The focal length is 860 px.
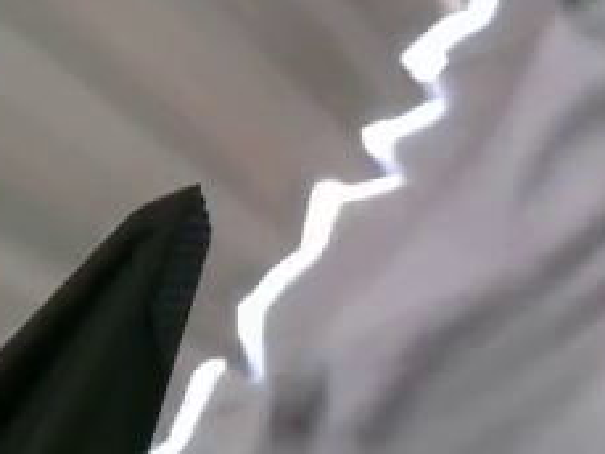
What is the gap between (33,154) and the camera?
1.245m

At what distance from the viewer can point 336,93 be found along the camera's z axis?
1510 mm

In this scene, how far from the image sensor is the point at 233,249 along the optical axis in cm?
151.1

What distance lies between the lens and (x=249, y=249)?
153.5cm

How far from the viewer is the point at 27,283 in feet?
4.178

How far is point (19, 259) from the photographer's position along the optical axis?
125.4 cm

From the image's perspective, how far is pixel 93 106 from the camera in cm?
125.7

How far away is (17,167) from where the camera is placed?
4.063 ft

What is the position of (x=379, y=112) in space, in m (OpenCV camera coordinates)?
(0.149, -0.212, 1.591)

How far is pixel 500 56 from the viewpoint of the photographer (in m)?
1.570
